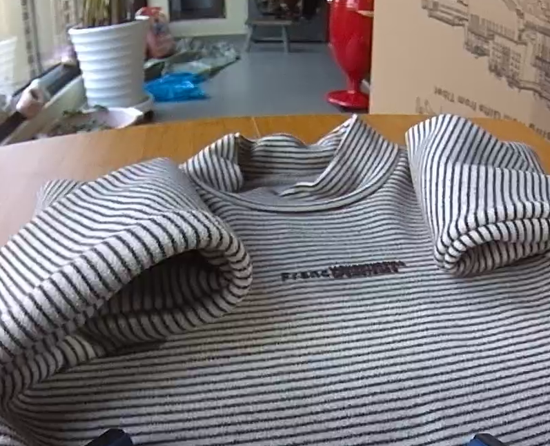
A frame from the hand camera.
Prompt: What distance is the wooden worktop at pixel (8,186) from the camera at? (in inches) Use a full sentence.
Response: Measured from the camera, the wooden worktop at pixel (8,186) is 13.3 inches away.

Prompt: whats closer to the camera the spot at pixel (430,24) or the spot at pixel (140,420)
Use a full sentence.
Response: For the spot at pixel (430,24) versus the spot at pixel (140,420), closer to the camera is the spot at pixel (140,420).

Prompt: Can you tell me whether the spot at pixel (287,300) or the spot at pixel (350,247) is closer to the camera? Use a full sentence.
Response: The nearer to the camera, of the spot at pixel (287,300) and the spot at pixel (350,247), is the spot at pixel (287,300).

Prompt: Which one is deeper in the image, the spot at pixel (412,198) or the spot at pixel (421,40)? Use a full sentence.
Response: Looking at the spot at pixel (421,40) and the spot at pixel (412,198), the one further back is the spot at pixel (421,40).

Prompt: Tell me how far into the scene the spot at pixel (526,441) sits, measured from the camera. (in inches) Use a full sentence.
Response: The camera sees the spot at pixel (526,441) at a depth of 5.6 inches.

